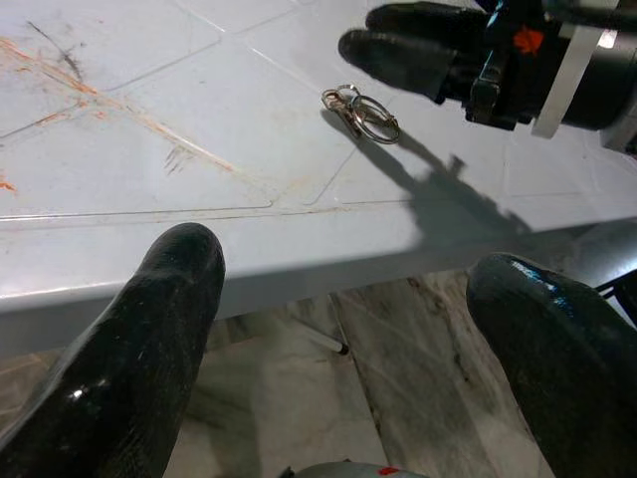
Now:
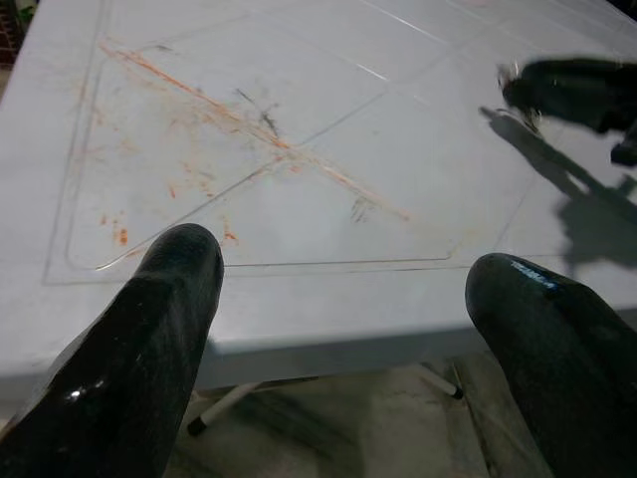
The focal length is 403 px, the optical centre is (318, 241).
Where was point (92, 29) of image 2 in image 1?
out of view
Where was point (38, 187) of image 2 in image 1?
out of view
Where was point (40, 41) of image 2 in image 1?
out of view
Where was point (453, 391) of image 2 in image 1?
[339, 348]
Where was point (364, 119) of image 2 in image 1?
[192, 68]
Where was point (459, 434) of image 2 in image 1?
[346, 387]
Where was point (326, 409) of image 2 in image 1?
[216, 381]
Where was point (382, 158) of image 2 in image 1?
[208, 108]
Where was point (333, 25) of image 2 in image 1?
out of view
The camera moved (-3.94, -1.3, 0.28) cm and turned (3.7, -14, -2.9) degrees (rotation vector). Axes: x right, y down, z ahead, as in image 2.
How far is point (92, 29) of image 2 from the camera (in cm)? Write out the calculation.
Same point in image 1: out of view, so can't triangulate
Depth by eye ~ 23.6 cm
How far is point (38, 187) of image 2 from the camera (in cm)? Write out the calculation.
Same point in image 1: out of view, so can't triangulate
Depth by eye ~ 16.5 cm
